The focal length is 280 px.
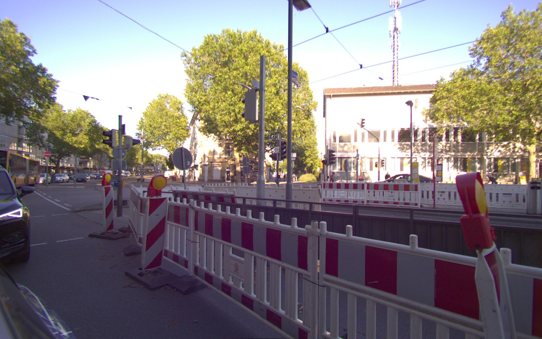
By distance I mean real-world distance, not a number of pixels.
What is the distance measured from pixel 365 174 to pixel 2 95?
43333 mm

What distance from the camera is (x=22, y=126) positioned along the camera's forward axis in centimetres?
6459

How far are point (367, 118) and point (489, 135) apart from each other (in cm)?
1315

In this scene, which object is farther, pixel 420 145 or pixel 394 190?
pixel 420 145

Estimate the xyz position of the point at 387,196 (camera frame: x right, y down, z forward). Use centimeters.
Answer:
(570, 127, 1332)

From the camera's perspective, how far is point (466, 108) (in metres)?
26.7

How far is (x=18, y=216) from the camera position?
441 cm

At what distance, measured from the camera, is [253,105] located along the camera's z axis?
17.4ft

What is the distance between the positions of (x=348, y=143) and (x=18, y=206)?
121 ft

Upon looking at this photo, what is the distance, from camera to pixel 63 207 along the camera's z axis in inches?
481

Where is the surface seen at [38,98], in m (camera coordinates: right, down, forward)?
(-28.95, -8.67, 35.66)

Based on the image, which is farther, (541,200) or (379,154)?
(379,154)

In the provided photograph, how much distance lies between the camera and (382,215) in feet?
35.3

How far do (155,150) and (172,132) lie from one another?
8332 mm

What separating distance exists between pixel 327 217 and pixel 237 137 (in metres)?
29.8

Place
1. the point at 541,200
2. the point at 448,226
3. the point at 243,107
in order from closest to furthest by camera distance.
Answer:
1. the point at 243,107
2. the point at 448,226
3. the point at 541,200

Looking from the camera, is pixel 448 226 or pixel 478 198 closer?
pixel 448 226

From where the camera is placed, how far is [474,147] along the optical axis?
116ft

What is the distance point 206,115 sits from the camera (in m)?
38.2

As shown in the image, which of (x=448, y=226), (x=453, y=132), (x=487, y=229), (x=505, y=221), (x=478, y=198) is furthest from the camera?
(x=453, y=132)

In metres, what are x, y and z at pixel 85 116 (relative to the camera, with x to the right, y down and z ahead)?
(-45.09, -12.48, 70.09)

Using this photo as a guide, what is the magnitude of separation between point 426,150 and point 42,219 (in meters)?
38.9

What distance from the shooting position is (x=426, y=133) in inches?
1422
